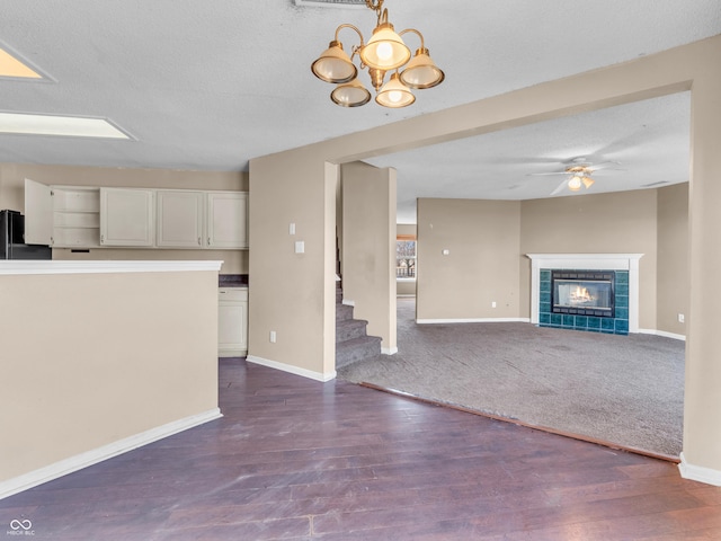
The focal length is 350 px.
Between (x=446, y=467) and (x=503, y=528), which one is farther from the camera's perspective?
(x=446, y=467)

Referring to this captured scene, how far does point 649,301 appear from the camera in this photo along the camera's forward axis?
19.2 feet

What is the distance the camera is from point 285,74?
222 centimetres

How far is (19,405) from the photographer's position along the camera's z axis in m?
1.75

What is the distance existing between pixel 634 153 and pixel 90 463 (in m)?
5.59

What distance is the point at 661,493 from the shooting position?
5.77ft

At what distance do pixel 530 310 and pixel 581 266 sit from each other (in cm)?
124

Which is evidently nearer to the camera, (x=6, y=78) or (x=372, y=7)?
(x=372, y=7)

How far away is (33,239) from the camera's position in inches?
148

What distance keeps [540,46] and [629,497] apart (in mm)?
2403

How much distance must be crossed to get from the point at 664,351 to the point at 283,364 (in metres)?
5.00

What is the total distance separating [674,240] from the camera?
5.52 meters

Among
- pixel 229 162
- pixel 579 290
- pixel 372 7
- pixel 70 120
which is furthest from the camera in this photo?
pixel 579 290

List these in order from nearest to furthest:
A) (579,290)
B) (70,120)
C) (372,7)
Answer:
(372,7)
(70,120)
(579,290)

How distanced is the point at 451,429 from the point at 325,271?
1833 mm

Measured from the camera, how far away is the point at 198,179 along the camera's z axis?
15.2ft

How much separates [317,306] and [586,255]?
529cm

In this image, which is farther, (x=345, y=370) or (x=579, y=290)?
(x=579, y=290)

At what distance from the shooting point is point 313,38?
187cm

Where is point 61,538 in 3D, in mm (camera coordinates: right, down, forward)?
(-1246, 1115, 1442)

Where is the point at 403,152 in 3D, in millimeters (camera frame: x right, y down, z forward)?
(499, -1355, 3984)

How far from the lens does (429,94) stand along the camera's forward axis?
2.45m

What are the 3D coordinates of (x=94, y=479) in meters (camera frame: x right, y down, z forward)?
(-1.41, 1.11, 1.83)
